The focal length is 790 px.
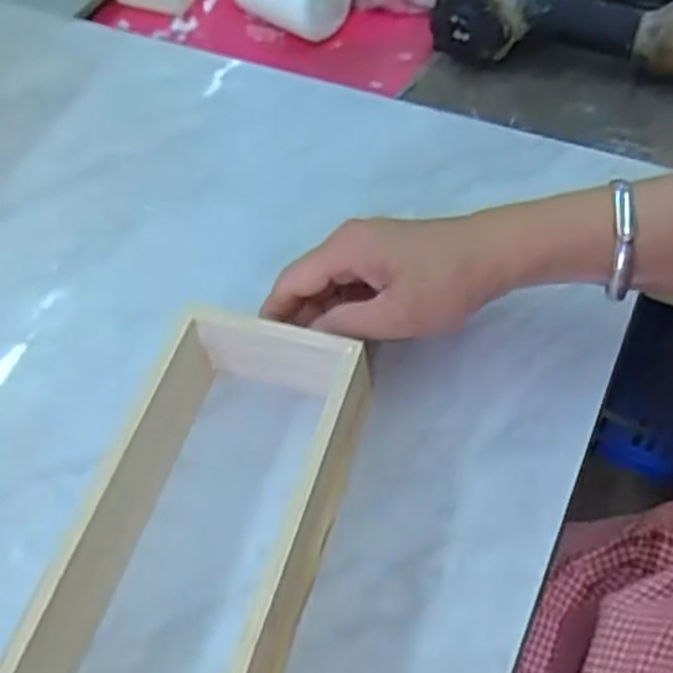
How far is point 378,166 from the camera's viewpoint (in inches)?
21.02

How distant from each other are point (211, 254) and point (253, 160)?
81 mm

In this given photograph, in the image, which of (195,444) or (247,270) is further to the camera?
(247,270)

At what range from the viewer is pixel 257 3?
0.645m

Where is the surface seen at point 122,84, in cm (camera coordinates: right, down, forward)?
(-16.7, -19.6, 61.4)

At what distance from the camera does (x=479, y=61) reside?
58.8cm

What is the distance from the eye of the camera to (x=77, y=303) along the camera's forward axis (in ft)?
1.685

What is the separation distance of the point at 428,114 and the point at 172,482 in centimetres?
30.2

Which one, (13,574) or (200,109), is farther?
(200,109)

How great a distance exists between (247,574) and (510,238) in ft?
0.694

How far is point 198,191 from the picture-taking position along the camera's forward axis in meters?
0.542

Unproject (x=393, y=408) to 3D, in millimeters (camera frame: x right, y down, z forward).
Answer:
(32, 39, 441)

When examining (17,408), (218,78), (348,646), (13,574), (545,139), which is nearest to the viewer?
(348,646)

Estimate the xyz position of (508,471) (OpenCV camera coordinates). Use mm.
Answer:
(91, 71, 418)

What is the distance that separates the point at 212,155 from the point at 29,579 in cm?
29.4

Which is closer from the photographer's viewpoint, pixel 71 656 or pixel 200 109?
pixel 71 656

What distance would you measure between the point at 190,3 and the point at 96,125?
0.174m

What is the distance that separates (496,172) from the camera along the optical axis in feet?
1.713

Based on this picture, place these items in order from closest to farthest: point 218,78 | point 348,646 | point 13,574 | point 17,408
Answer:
point 348,646, point 13,574, point 17,408, point 218,78

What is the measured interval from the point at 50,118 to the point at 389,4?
0.943 ft

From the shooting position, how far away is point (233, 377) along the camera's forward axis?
0.463 metres

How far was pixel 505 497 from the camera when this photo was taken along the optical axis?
1.350ft

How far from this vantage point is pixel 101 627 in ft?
1.355
